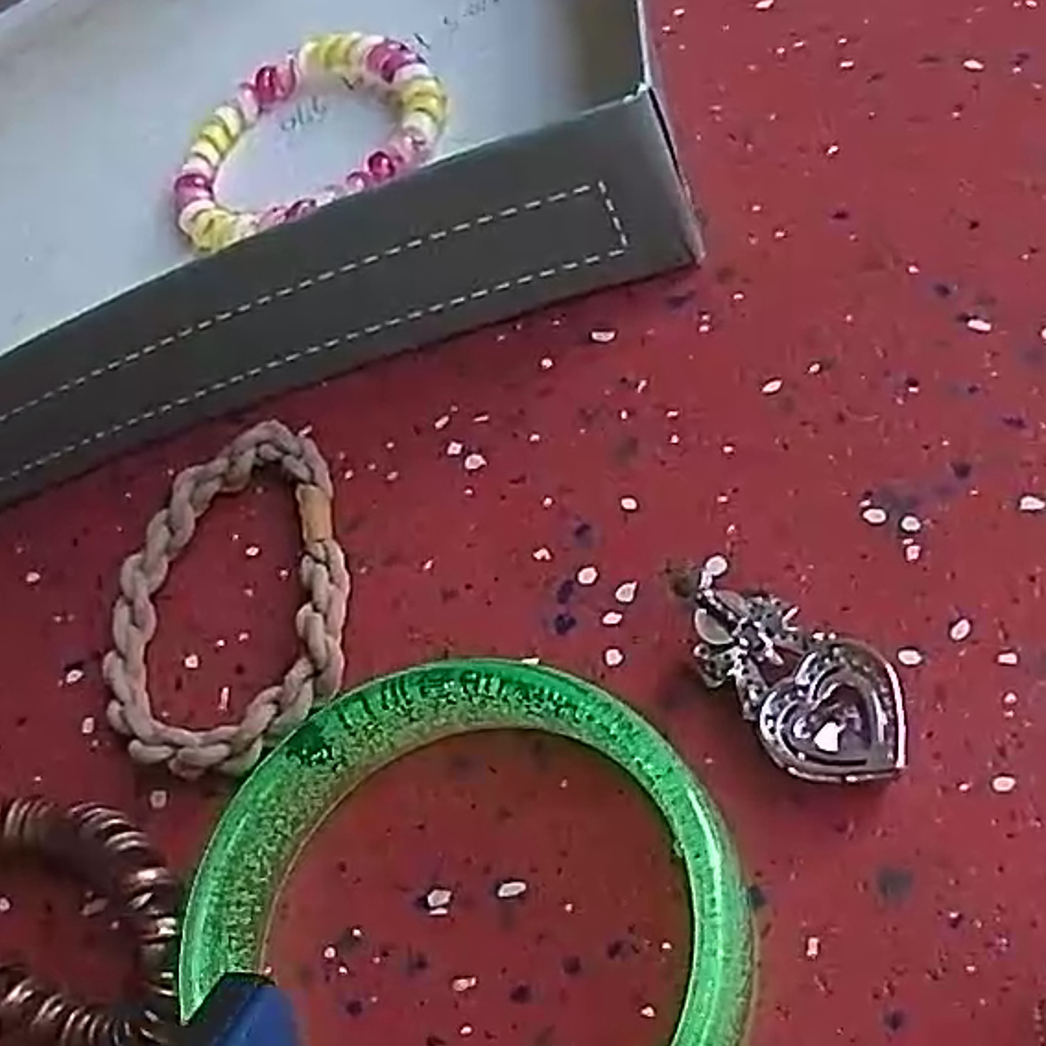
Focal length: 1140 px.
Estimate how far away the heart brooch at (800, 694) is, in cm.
14.2
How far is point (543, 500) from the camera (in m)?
0.168
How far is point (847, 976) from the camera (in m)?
0.129
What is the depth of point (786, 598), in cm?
15.1
